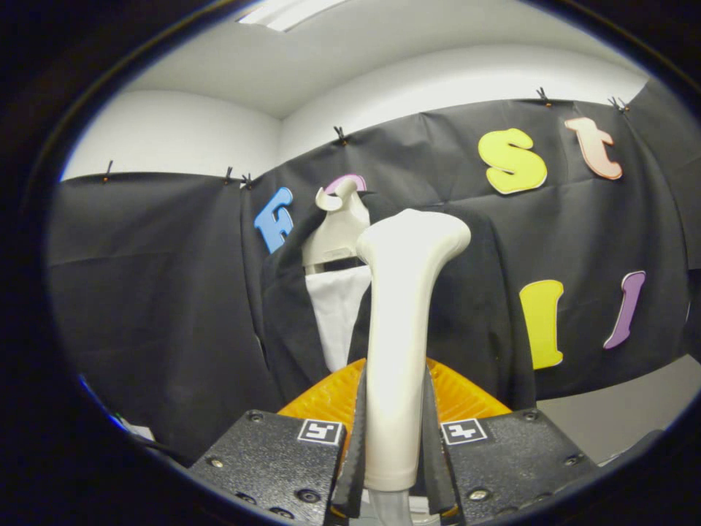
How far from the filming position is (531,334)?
0.45 metres

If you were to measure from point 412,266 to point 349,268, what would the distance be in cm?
17.0

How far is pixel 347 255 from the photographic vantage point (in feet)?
1.01

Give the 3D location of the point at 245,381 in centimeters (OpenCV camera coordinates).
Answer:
(-50.2, 58.7, 84.2)

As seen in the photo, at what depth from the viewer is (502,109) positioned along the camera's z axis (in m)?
0.47

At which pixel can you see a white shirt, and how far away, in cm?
[336,310], 30.0 cm

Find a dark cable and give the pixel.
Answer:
(151, 443)

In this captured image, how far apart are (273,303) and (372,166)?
2.072 ft

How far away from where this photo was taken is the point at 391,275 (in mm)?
134

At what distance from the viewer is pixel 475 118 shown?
1.739 feet

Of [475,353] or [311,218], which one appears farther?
[311,218]

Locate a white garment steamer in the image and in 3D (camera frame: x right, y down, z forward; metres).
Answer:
(402,322), at (0.026, 0.036, 0.117)

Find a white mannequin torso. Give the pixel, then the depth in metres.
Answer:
[338, 226], 0.326 metres

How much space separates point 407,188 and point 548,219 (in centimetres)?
42.8

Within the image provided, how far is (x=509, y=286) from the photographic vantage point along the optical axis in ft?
0.75

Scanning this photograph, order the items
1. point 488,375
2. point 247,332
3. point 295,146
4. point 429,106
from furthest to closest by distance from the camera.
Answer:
point 295,146 > point 247,332 > point 429,106 > point 488,375

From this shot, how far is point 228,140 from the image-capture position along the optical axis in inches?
43.57

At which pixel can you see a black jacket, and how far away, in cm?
(468, 322), 22.2 cm

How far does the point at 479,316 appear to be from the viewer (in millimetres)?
221

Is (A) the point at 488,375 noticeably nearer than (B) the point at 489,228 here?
Yes

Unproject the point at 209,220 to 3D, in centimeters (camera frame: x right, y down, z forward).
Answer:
(-62.9, -20.5, 87.2)

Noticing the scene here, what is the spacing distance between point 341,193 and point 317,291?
16.1 centimetres
